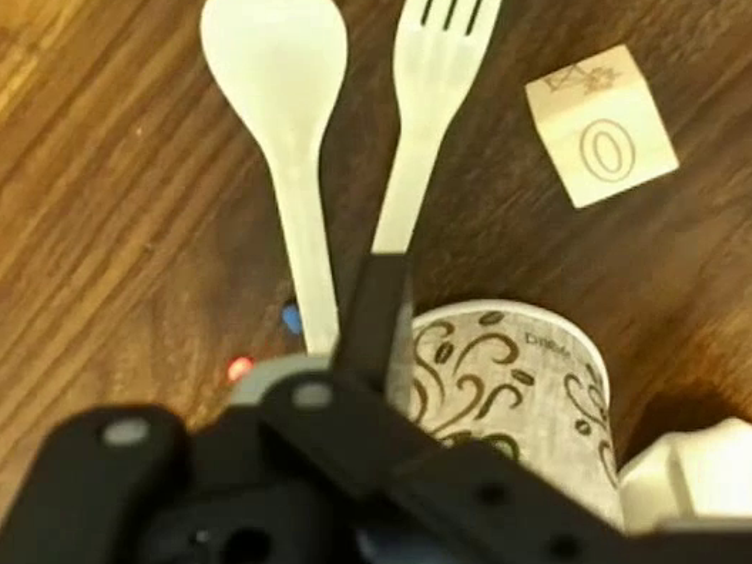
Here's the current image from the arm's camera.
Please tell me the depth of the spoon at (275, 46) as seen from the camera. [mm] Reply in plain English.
It's about 274 mm away.

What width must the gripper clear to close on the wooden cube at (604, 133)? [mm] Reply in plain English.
Something like 31 mm.

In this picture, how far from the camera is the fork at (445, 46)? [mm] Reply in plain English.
It's roughly 283 mm from the lens.

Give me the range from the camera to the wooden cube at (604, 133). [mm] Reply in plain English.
Looks like 274 mm.

